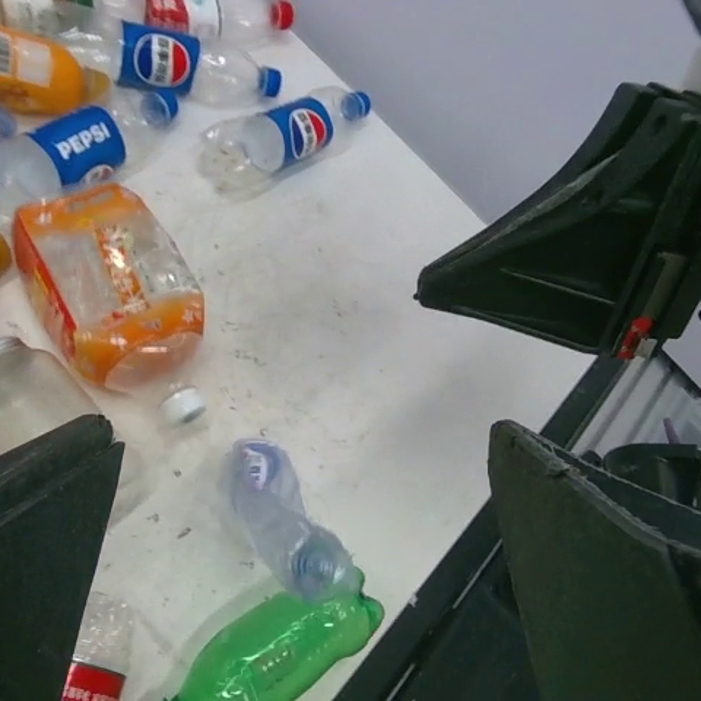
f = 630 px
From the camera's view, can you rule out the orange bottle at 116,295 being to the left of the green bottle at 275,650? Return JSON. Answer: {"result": "no"}
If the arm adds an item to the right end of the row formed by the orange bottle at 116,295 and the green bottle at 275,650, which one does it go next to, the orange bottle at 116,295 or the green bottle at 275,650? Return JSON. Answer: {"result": "the green bottle"}
